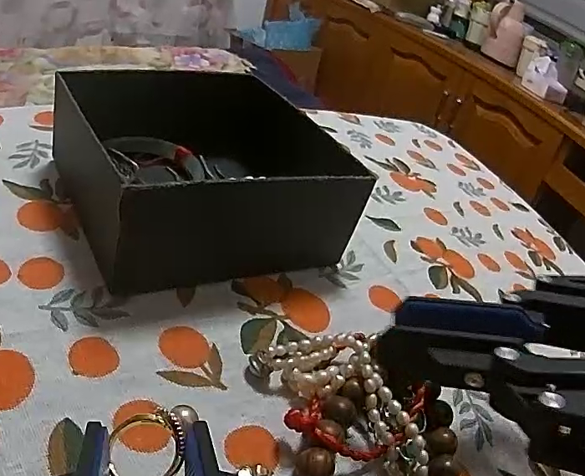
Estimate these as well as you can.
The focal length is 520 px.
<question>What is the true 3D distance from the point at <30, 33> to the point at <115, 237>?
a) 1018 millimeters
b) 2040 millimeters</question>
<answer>b)</answer>
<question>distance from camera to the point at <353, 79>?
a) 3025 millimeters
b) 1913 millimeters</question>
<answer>b)</answer>
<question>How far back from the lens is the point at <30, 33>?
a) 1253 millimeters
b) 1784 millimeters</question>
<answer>b)</answer>
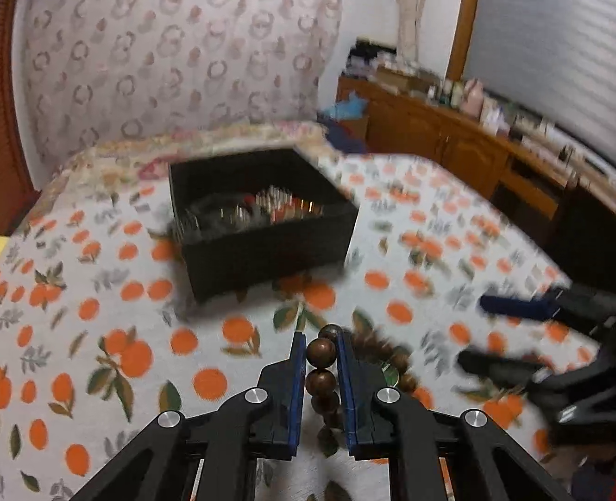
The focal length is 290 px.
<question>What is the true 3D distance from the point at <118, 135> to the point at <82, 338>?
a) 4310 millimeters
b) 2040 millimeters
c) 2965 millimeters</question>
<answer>b)</answer>
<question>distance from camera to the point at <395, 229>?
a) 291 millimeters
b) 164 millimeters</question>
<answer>a)</answer>
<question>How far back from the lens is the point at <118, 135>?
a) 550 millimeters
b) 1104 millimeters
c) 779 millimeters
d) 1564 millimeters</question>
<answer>d)</answer>
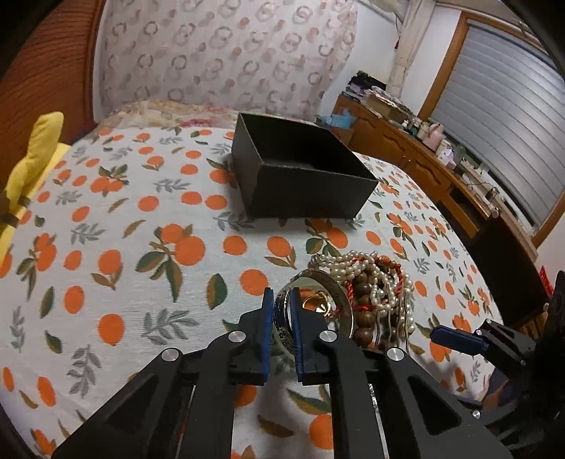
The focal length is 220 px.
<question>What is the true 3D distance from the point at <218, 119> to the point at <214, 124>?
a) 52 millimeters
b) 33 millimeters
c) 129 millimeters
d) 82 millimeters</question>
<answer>d)</answer>
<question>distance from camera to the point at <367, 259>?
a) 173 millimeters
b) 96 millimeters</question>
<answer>a)</answer>
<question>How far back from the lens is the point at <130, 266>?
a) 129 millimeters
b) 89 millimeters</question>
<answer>a)</answer>
